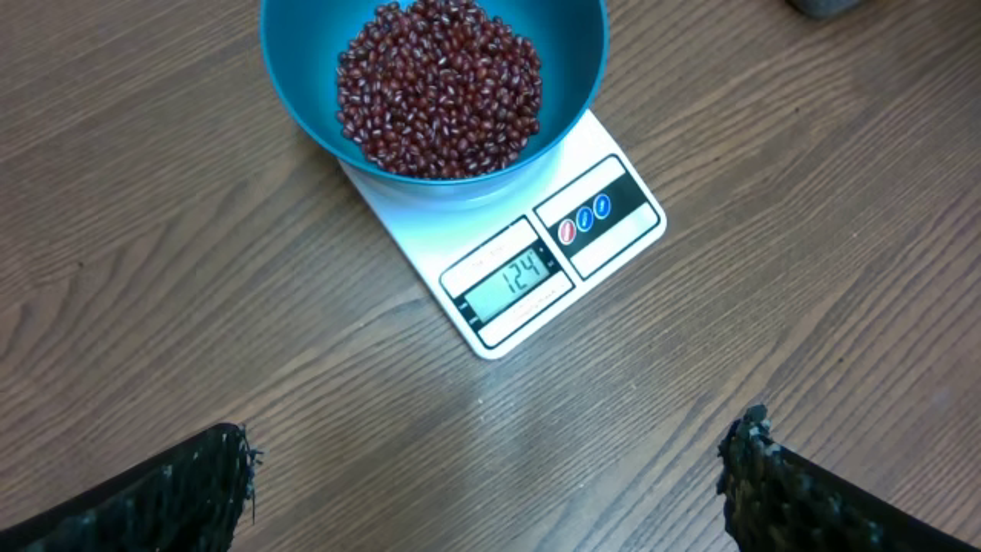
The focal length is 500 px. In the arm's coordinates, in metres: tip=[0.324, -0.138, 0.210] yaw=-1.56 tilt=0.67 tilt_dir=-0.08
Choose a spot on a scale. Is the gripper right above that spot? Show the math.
Scale: pixel (554, 252)
Going straight down, the gripper lands at: (463, 405)
Offset right in the picture ≈ 0.054 m
Offset up in the picture ≈ 0.092 m
Picture right, in the arm's axes = (cos(yaw), sin(yaw)) = (cos(-1.56), sin(-1.56)) = (0.011, -1.000)
Picture up, in the arm's axes = (-sin(yaw), cos(yaw)) = (1.000, 0.011)
Move = offset right × picture right + offset up × picture up = 0.054 × (0.011, -1.000) + 0.092 × (1.000, 0.011) = (0.093, -0.053) m
New position = tip + move = (0.324, -0.138) + (0.093, -0.053) = (0.417, -0.191) m
Distance to move = √(0.093² + (-0.053)²) = 0.107 m
Lined up (within 0.02 m)? 0.107 ≥ 0.02, so no
